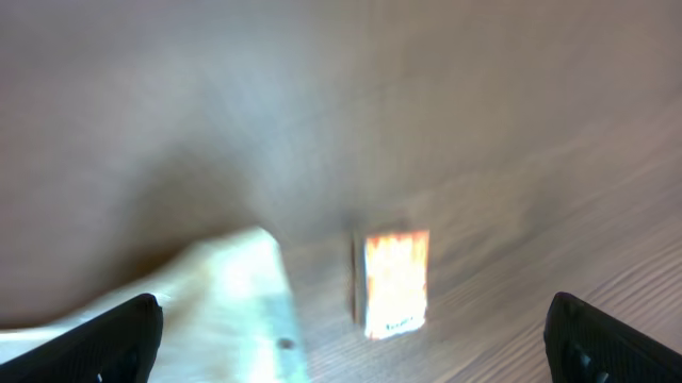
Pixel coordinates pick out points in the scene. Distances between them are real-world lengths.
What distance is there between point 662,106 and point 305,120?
1.341 ft

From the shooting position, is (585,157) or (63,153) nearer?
(63,153)

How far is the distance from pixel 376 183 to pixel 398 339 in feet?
0.451

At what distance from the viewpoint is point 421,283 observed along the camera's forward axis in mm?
269

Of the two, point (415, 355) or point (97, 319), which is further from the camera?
point (415, 355)

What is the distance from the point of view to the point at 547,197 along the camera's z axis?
341 millimetres

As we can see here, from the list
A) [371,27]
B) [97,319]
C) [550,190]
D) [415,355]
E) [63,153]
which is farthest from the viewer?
[550,190]

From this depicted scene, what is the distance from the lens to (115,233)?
8.94 inches

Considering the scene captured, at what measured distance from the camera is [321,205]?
0.269 metres

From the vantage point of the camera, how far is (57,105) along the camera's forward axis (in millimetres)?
213

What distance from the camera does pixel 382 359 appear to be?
0.968 feet

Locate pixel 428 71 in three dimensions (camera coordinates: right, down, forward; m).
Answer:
(0.073, -0.102, 0.291)

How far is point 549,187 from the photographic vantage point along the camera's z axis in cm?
34.1

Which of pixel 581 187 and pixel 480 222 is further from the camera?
pixel 581 187

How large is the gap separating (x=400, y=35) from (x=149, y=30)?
7.23 inches

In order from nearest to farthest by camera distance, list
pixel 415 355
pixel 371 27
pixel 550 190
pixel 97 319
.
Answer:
pixel 97 319 → pixel 371 27 → pixel 415 355 → pixel 550 190

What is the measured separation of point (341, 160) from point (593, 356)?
21.6 cm

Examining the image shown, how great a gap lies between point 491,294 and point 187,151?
0.292 metres

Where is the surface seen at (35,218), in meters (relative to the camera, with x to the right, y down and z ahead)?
(-0.191, 0.016, 0.213)

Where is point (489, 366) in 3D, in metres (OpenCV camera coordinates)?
(0.142, 0.168, 0.332)

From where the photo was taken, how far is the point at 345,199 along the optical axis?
0.275 metres

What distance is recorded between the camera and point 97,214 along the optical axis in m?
0.223

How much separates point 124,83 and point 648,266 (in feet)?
1.794
